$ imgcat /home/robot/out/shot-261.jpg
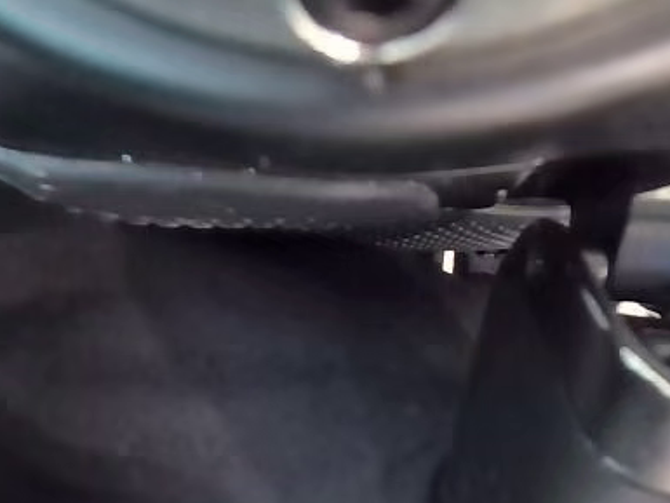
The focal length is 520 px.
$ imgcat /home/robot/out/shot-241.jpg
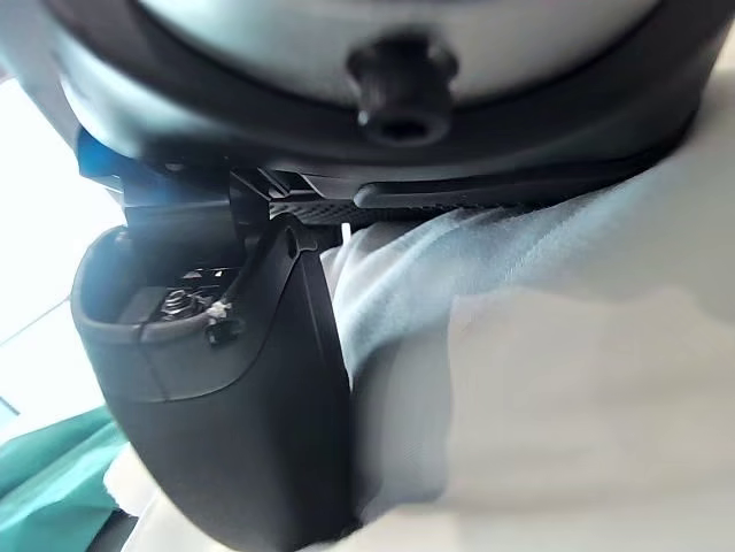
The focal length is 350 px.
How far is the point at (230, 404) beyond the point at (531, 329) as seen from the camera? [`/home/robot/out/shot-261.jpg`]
2.6 centimetres
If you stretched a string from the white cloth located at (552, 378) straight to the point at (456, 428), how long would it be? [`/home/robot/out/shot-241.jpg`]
1.9 centimetres
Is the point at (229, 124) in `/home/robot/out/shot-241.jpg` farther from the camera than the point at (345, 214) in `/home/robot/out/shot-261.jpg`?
no
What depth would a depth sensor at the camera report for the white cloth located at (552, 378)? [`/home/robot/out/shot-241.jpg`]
5.5 centimetres
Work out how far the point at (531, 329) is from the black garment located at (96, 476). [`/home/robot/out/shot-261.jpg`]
7.2 centimetres
